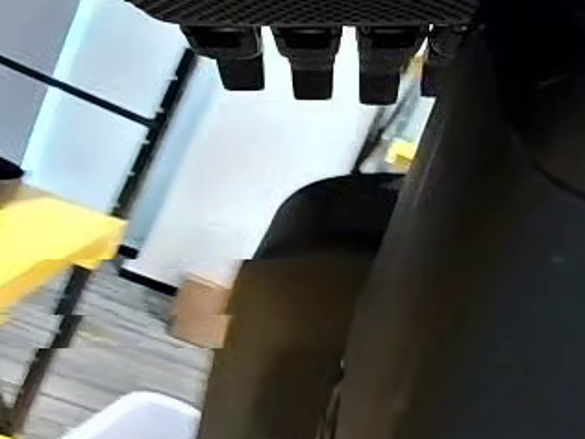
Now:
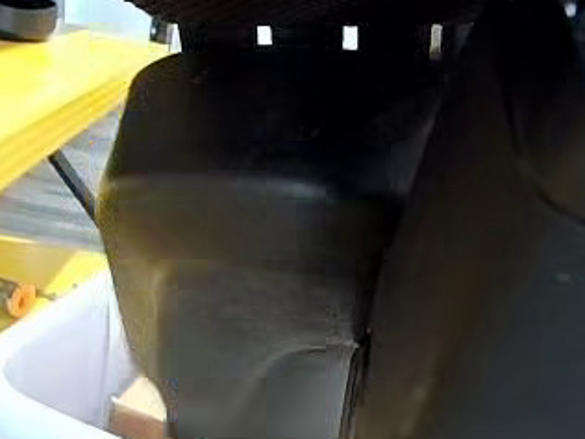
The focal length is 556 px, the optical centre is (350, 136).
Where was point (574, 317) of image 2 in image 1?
on the gripper
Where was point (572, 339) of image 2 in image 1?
on the gripper
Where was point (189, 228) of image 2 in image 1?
out of view
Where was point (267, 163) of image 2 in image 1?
out of view
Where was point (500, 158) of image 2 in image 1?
on the gripper
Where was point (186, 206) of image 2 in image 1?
out of view
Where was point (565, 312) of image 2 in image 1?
on the gripper
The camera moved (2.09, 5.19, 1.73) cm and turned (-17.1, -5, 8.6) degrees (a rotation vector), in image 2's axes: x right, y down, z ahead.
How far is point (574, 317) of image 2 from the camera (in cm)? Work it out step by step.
Match in image 1: it moves with the camera, so can't triangulate
Depth ≈ 6.2 cm
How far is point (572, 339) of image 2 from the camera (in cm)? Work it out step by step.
Match in image 1: it moves with the camera, so can't triangulate
Depth ≈ 6.4 cm
